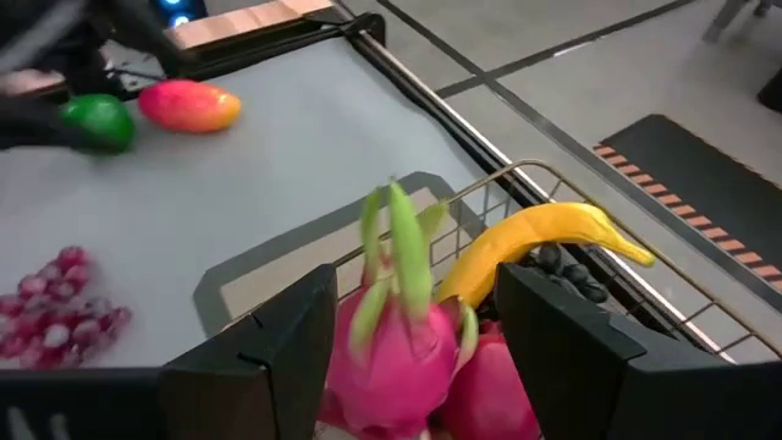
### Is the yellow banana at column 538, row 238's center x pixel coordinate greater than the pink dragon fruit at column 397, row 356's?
yes

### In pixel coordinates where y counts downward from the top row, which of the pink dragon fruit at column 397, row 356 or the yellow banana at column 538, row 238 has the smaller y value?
the yellow banana

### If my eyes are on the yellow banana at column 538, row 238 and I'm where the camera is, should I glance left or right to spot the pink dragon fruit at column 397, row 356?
left

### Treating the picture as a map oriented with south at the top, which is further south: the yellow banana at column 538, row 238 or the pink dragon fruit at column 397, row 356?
the yellow banana

